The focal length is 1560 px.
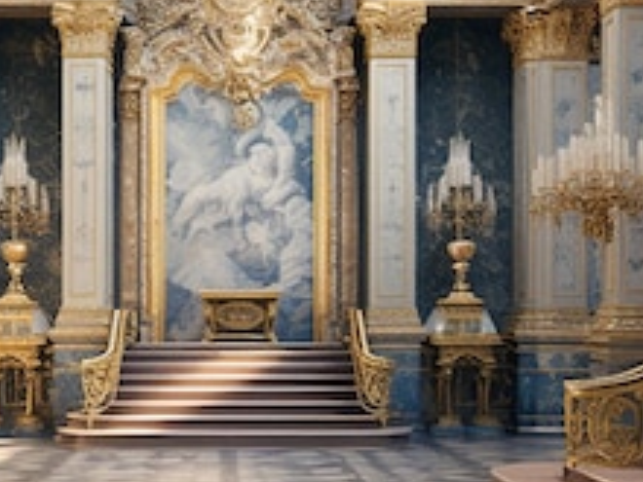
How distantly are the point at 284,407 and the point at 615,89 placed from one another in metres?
4.91

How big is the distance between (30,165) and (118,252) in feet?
5.15

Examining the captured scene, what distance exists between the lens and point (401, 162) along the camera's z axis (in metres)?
18.4

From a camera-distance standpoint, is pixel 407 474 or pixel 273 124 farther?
pixel 273 124

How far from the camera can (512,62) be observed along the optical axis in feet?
64.1

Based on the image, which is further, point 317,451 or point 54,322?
point 54,322

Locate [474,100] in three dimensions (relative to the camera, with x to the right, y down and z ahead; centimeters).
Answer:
(190, -175, 1958)

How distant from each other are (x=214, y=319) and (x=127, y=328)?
3.48 ft

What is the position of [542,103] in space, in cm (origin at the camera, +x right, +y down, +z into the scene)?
(257, -161, 1838)

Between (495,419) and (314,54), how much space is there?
488 centimetres

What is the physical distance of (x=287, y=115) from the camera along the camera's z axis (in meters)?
19.1

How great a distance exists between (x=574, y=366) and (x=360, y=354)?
97.2 inches

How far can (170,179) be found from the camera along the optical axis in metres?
19.0

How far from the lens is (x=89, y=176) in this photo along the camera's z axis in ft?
59.2

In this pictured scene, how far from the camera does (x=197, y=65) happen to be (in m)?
18.9

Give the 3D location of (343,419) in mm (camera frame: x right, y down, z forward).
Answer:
(229, 1905, 16766)

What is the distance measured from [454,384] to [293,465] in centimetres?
456

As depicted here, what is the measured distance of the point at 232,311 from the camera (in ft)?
60.5

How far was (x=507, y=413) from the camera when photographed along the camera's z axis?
18.5m

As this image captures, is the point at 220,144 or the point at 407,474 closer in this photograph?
the point at 407,474

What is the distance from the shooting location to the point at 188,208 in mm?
18933
